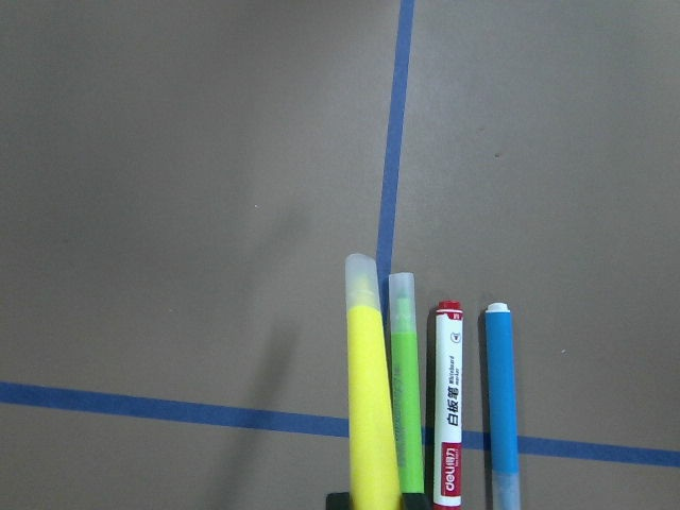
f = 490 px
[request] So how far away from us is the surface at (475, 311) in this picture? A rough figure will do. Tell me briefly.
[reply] Looks like 31 cm.
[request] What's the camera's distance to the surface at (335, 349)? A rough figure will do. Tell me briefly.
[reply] Close to 29 cm.
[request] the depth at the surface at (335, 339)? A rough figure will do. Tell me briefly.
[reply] It's about 29 cm away.
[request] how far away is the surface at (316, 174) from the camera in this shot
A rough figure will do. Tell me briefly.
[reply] About 30 cm from the camera.
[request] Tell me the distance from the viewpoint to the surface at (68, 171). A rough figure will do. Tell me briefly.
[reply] 27 cm from the camera.
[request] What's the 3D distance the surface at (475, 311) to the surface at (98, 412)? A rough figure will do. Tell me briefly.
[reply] That's roughly 22 cm.
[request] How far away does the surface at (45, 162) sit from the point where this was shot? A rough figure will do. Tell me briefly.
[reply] 27 cm, roughly.
